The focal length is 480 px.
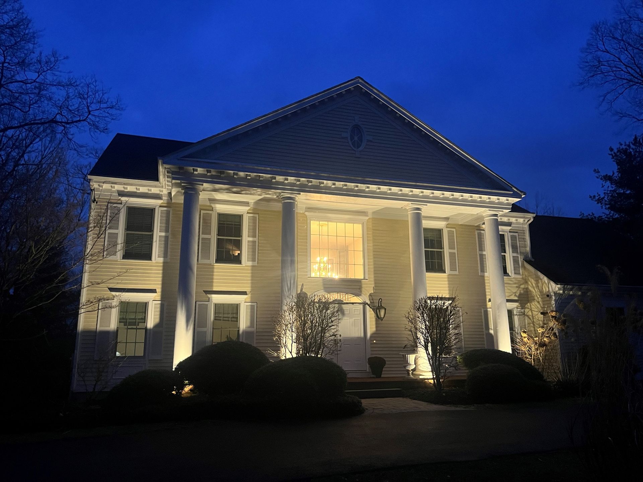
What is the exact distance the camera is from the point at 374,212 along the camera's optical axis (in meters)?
17.4

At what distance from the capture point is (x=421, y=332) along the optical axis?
13.2 meters

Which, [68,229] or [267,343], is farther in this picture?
[267,343]

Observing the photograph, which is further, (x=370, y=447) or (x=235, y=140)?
(x=235, y=140)

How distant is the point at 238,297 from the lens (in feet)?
51.1

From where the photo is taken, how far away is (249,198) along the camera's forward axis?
1556cm

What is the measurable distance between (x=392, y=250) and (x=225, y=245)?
595cm

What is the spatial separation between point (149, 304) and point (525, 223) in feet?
47.9

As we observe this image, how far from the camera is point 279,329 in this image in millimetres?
13414

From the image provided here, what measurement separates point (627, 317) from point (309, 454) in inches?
181

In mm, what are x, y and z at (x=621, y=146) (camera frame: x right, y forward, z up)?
(13282, 21469, 4195)

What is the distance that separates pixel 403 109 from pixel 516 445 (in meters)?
12.4

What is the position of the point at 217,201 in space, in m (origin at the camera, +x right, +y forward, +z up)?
(-3.42, 15.88, 1.31)

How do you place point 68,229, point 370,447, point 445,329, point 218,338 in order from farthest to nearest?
point 218,338, point 445,329, point 68,229, point 370,447

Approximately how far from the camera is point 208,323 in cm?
1528

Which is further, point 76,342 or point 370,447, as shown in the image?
point 76,342

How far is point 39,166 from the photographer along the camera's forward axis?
42.1ft

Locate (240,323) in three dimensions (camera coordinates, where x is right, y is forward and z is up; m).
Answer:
(-2.59, 15.45, -2.63)

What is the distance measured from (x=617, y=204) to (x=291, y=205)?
50.2ft

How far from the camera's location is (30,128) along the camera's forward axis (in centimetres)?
1473

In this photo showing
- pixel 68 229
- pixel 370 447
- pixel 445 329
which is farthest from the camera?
pixel 445 329

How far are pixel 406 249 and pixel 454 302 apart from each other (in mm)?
2559

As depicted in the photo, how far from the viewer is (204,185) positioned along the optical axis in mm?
14273
